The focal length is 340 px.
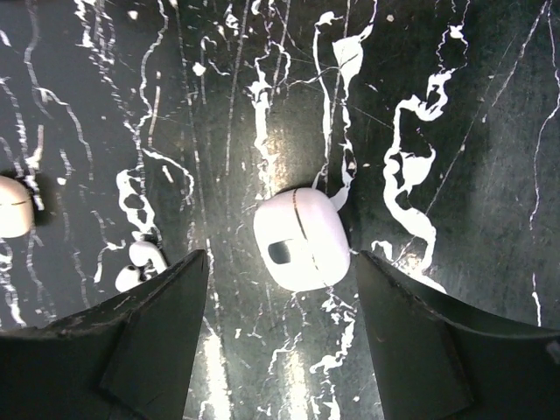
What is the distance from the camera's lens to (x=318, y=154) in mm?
178

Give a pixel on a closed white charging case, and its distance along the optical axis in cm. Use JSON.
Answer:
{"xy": [302, 238], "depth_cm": 16.8}

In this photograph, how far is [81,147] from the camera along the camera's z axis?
0.23 metres

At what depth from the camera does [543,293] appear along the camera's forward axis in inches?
6.43

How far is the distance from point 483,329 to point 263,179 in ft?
0.47

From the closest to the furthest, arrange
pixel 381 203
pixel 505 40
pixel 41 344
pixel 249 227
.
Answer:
pixel 41 344
pixel 505 40
pixel 381 203
pixel 249 227

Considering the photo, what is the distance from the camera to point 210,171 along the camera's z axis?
0.20 m

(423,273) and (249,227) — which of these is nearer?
(423,273)

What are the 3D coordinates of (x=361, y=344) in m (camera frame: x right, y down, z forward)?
(0.047, 0.078, 0.204)

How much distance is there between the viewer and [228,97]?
7.24 inches

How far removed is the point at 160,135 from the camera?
0.670 ft

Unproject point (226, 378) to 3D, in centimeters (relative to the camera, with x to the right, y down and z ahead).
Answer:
(-4.2, 12.0, 24.8)

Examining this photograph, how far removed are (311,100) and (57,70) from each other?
0.545ft

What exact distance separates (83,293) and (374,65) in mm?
265

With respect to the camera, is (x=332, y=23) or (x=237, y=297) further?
(x=237, y=297)

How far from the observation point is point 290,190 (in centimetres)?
18.9

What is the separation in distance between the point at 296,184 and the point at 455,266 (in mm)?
92

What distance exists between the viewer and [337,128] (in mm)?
171
